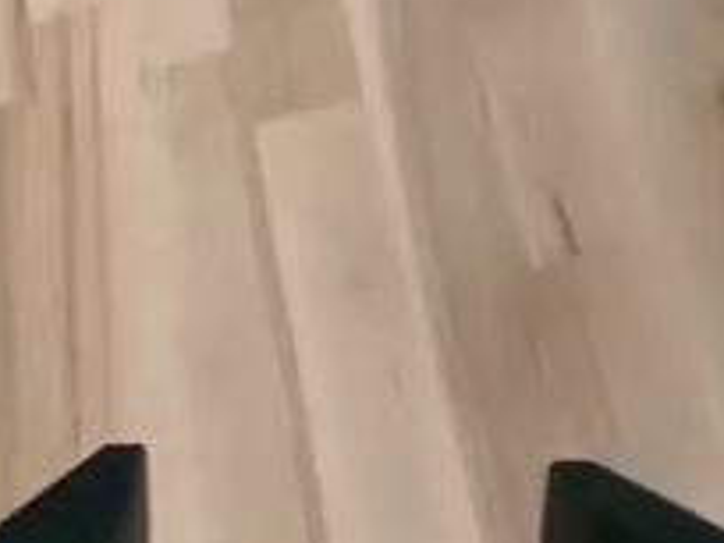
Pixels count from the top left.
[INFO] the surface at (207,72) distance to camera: 45.7 cm
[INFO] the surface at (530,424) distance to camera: 39.5 cm
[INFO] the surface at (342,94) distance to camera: 44.5 cm
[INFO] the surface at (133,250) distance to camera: 43.5 cm
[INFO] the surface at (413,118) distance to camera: 43.8 cm
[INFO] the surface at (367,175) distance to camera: 43.3 cm
